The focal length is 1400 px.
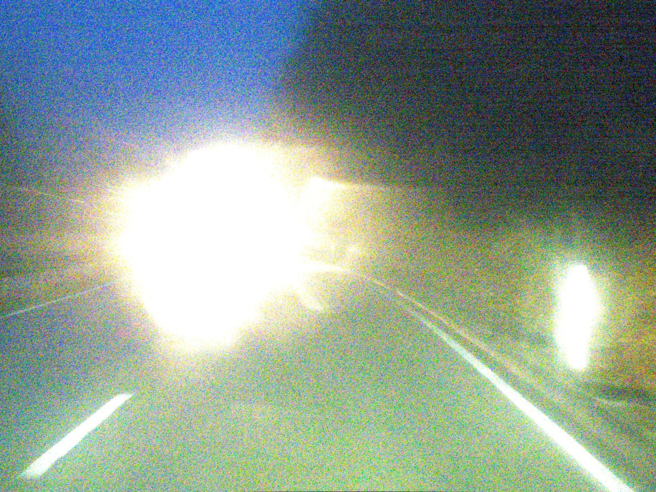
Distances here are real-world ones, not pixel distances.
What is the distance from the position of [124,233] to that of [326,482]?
44.0 meters

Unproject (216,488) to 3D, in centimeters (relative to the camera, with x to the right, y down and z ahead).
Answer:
(-65, 140, 816)

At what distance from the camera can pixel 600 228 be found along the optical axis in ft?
91.3

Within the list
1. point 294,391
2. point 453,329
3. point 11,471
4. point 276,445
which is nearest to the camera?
point 11,471

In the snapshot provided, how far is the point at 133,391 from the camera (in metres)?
12.9

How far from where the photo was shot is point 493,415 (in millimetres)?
11426

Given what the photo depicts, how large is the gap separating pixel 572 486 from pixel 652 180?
17895 mm

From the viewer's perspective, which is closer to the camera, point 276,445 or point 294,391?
point 276,445

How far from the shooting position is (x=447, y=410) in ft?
38.3

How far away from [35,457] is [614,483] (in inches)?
146

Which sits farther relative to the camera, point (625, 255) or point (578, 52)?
point (578, 52)

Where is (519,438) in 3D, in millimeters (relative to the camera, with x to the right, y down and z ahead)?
(1383, 1379, 10114)

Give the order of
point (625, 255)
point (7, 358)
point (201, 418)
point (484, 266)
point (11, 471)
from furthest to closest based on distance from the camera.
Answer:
1. point (484, 266)
2. point (625, 255)
3. point (7, 358)
4. point (201, 418)
5. point (11, 471)

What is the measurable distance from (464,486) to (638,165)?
18477 millimetres

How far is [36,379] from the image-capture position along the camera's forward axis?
13648 mm

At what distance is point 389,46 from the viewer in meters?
46.9

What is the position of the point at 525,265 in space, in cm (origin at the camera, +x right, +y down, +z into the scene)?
(433, 42, 3069)

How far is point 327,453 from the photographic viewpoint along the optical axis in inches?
369

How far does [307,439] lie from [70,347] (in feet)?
24.3

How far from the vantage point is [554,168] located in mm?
32711

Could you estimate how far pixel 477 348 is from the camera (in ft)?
57.8

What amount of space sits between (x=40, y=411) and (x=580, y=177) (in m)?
20.3

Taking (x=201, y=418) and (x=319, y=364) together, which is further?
(x=319, y=364)
